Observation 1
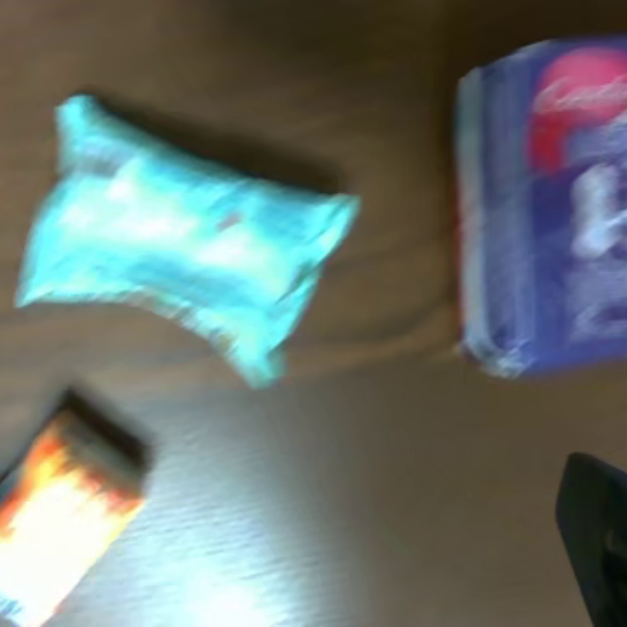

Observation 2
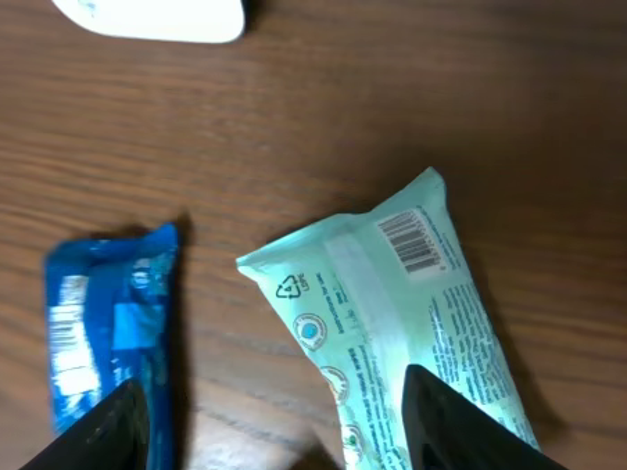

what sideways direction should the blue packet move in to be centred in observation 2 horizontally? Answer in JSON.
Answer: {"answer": "right"}
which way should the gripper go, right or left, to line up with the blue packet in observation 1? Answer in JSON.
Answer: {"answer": "left"}
